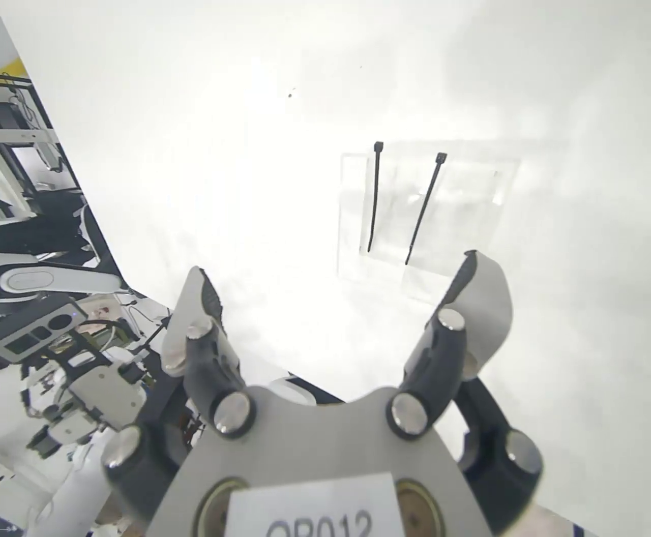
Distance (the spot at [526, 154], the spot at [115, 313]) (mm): 3487
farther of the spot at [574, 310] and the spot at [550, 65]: spot at [574, 310]
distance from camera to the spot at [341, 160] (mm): 187
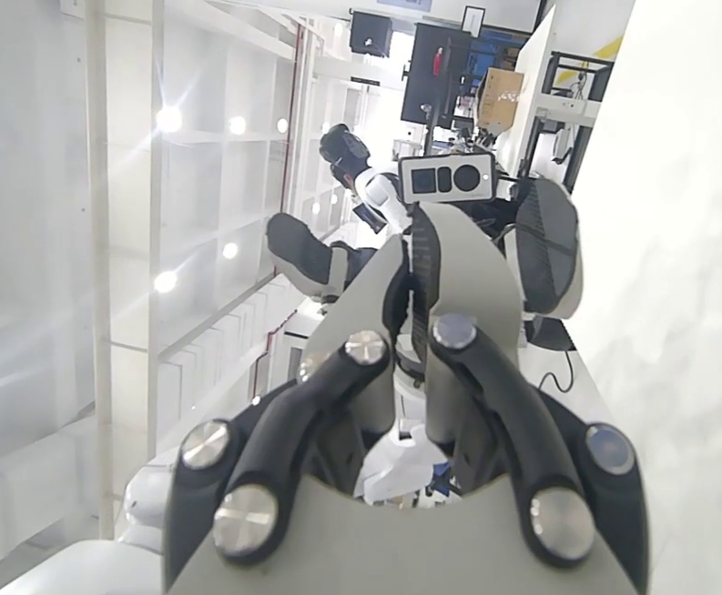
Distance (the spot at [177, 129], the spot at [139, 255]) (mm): 1496
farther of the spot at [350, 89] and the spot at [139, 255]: spot at [350, 89]
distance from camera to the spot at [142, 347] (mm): 5054
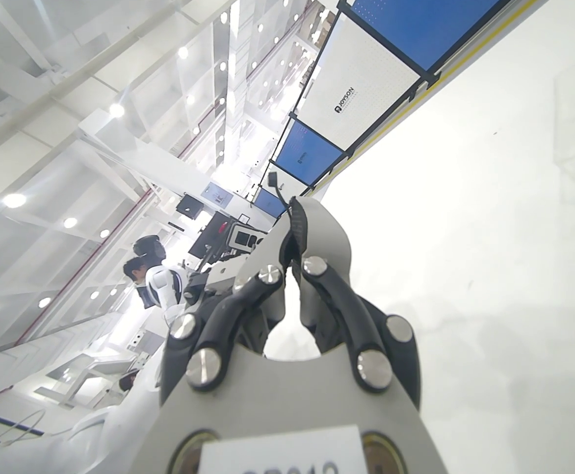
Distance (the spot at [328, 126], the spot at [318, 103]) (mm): 345
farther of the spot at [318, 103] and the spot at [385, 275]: spot at [318, 103]
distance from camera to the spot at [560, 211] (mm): 141
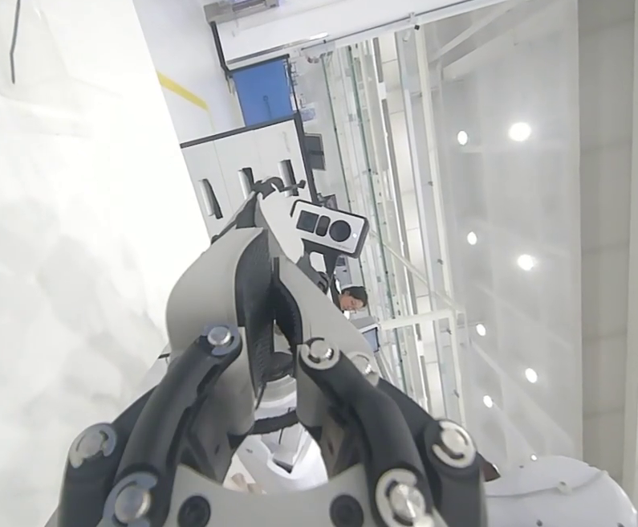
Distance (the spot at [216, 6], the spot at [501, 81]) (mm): 2973
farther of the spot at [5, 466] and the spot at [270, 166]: spot at [270, 166]
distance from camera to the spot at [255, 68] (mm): 4355
